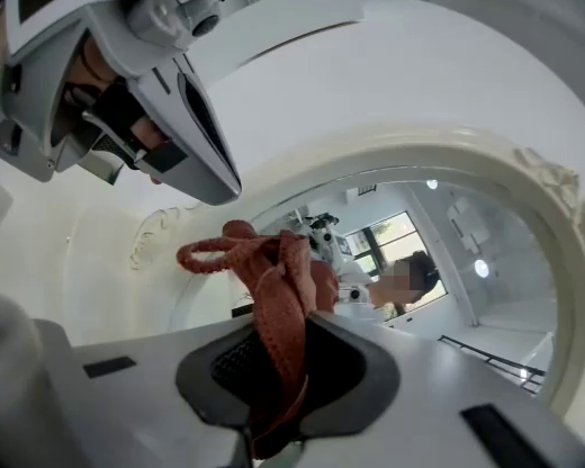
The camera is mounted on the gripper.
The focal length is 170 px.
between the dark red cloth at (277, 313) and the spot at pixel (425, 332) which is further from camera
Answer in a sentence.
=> Ranking the dark red cloth at (277, 313) and the spot at pixel (425, 332) by depth, the farther comes out as the spot at pixel (425, 332).
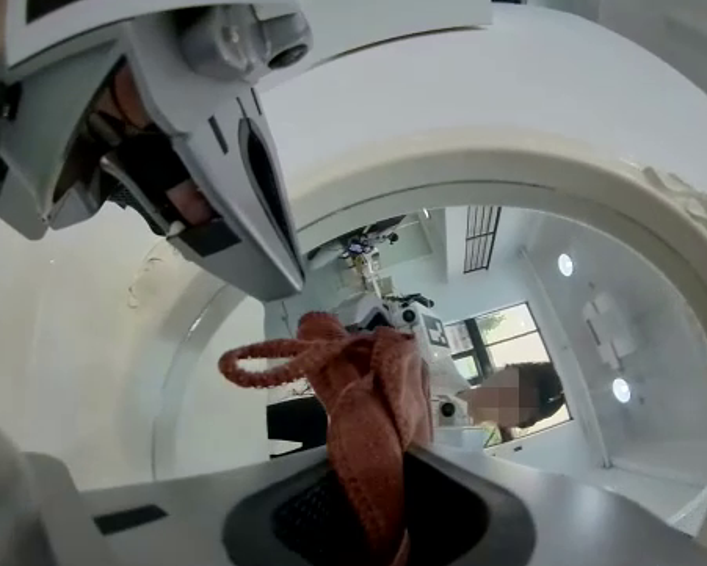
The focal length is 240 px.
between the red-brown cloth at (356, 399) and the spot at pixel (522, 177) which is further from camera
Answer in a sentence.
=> Ranking the red-brown cloth at (356, 399) and the spot at pixel (522, 177) by depth, the farther comes out as the spot at pixel (522, 177).
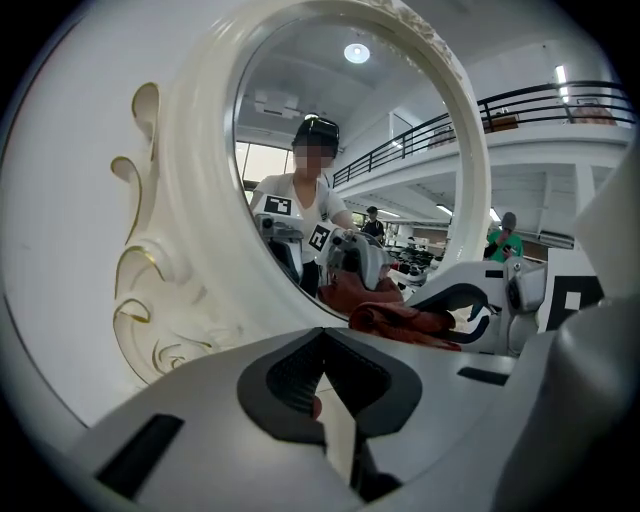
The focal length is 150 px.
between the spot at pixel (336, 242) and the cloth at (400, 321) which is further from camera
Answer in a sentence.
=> Ranking the spot at pixel (336, 242) and the cloth at (400, 321) by depth, the farther comes out as the spot at pixel (336, 242).
